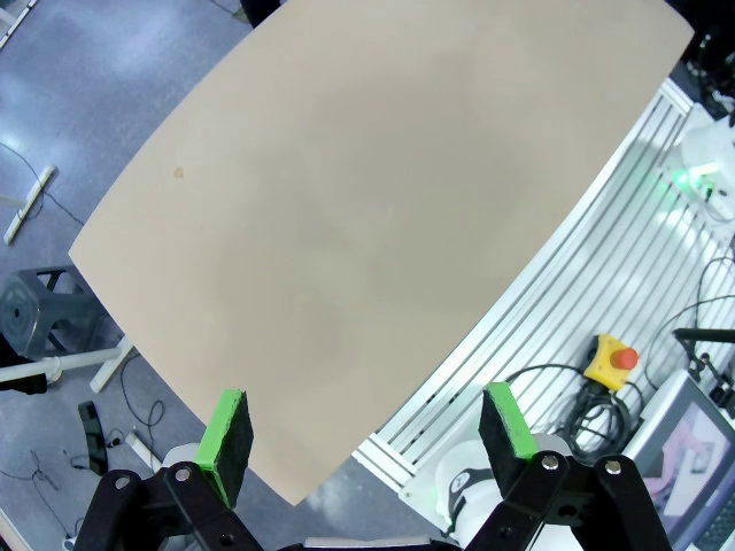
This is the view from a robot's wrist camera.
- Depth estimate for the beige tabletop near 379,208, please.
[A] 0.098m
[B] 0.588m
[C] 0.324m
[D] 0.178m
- [B] 0.588m
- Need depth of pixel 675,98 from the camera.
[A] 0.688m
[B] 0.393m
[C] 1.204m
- [A] 0.688m
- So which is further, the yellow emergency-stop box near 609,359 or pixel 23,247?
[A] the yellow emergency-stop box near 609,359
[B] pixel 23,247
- [B] pixel 23,247
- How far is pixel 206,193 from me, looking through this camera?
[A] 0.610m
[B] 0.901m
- [A] 0.610m
